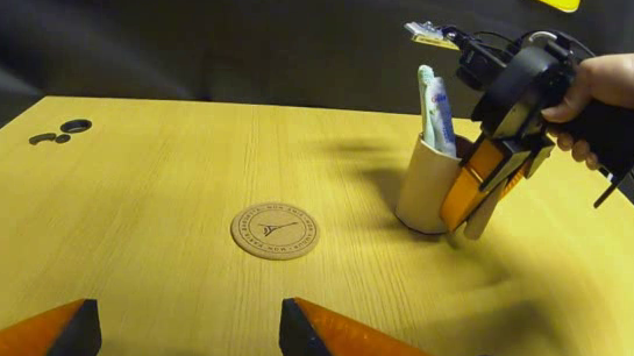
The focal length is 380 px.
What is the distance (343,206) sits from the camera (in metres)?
0.425

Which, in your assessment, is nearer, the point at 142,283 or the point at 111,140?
the point at 142,283

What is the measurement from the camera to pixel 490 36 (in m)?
0.606

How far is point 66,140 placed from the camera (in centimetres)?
44.0

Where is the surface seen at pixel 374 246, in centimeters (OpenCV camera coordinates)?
(6.1, 7.7, 37.4)

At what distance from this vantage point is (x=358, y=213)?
0.419 m

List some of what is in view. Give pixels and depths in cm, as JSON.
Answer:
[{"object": "cup", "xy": [426, 186], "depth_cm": 38.9}, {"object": "round cork coaster", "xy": [275, 230], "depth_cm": 36.8}, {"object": "yellow wooden table", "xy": [102, 215], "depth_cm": 33.5}]

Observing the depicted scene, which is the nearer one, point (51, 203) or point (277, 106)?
point (51, 203)

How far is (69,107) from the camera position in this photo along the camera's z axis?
1.717ft

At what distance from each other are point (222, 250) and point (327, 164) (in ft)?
0.716

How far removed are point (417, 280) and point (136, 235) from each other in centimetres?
27.4

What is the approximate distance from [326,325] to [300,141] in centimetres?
43.1

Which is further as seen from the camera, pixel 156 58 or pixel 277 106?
pixel 277 106

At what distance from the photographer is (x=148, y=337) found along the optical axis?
23.4 centimetres

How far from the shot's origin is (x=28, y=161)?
380mm

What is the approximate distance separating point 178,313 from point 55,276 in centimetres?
11.7

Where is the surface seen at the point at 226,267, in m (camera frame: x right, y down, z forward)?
(-0.076, 0.091, 0.316)

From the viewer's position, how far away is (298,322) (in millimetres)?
140
